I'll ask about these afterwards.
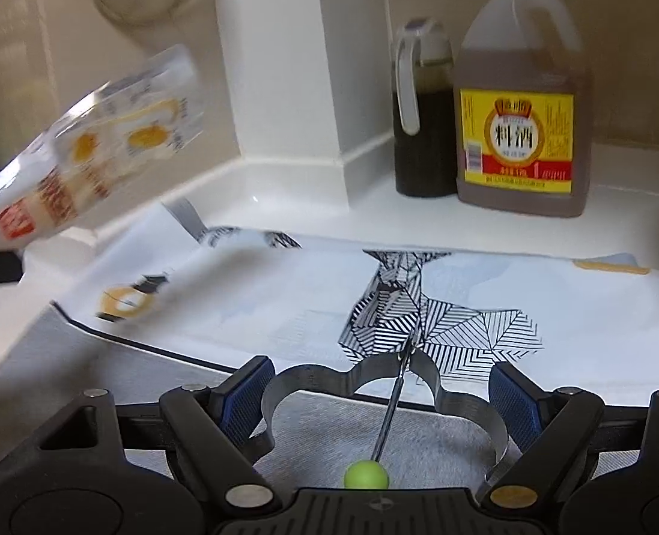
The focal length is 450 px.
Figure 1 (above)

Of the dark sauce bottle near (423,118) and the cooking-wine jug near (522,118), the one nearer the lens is the cooking-wine jug.
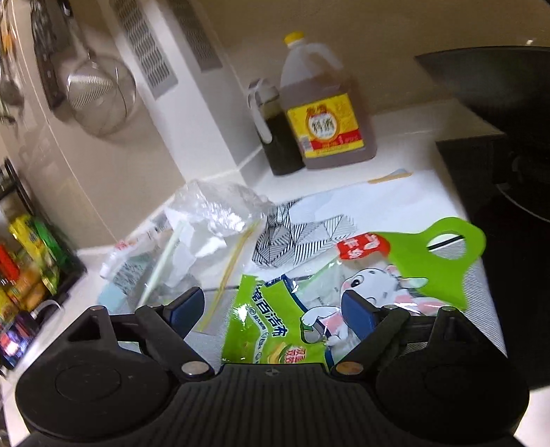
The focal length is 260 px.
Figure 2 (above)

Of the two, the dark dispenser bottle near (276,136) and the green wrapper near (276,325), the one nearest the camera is the green wrapper.
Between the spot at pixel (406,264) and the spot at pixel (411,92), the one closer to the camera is the spot at pixel (406,264).
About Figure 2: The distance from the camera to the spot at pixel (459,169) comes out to 28.7 centimetres.
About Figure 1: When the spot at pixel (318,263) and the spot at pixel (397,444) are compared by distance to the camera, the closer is the spot at pixel (397,444).
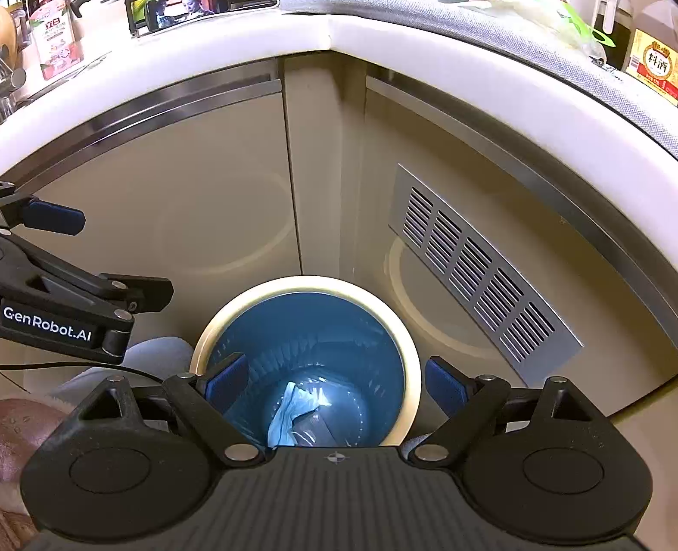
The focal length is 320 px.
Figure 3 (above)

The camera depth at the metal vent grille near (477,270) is 25.8 centimetres.
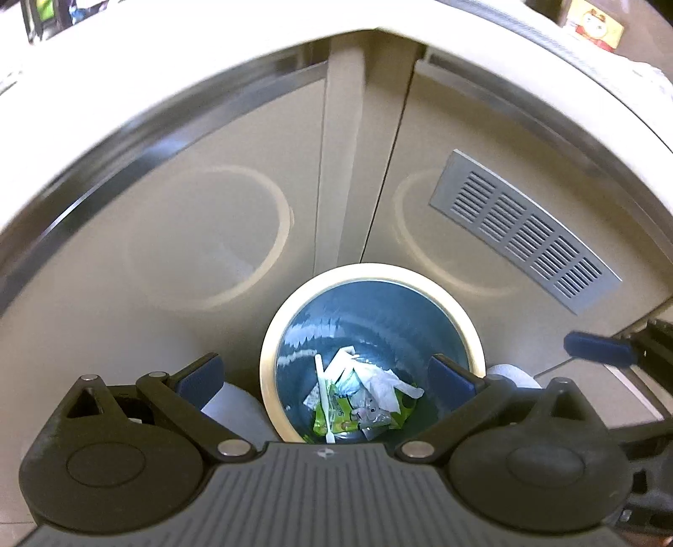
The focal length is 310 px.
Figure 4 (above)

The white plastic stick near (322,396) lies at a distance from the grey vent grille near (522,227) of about 44.1 centimetres.
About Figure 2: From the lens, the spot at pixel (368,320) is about 9.8 centimetres away.
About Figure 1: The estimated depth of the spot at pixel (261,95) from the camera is 49.4 centimetres.
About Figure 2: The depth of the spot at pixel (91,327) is 7.1 centimetres.
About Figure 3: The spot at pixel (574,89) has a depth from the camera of 12.0 centimetres.
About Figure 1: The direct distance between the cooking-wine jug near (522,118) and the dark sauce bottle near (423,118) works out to 10.8 centimetres.
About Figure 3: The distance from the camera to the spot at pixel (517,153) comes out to 17.1 centimetres.
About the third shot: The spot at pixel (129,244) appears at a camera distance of 30.9 centimetres.
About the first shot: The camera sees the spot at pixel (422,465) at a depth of 18.6 centimetres.
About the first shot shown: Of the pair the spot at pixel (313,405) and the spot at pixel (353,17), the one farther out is the spot at pixel (353,17).
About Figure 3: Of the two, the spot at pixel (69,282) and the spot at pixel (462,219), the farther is the spot at pixel (462,219).
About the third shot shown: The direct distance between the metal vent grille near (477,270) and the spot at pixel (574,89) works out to 17.1 centimetres.
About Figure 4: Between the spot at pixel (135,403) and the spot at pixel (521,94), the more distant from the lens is the spot at pixel (521,94).
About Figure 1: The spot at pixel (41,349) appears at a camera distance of 32.2 centimetres.
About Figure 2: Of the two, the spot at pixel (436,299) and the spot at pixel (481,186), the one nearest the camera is the spot at pixel (436,299).
